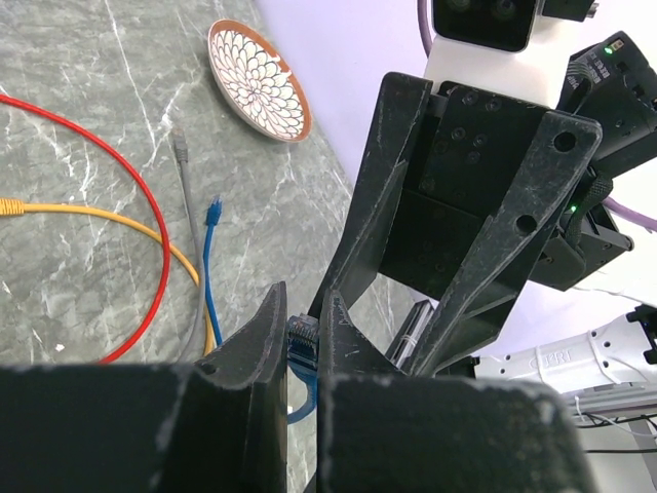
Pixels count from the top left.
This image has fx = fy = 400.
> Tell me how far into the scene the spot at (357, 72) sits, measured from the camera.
0.762 metres
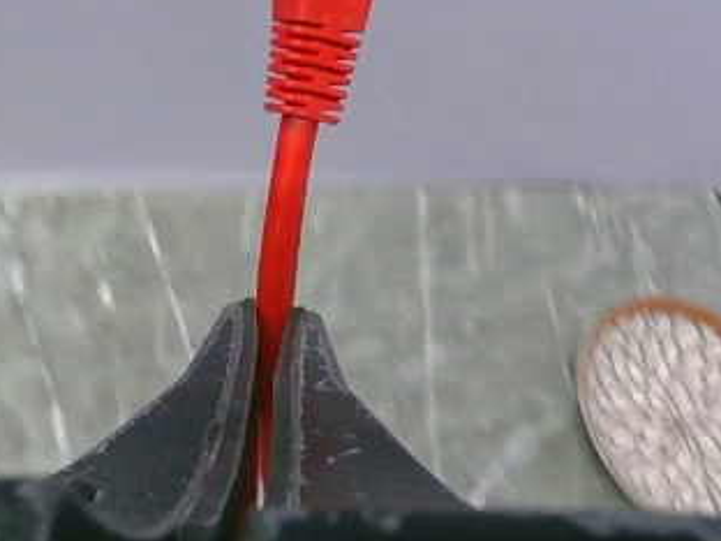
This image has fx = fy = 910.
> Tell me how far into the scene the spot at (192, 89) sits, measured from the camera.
0.605 metres
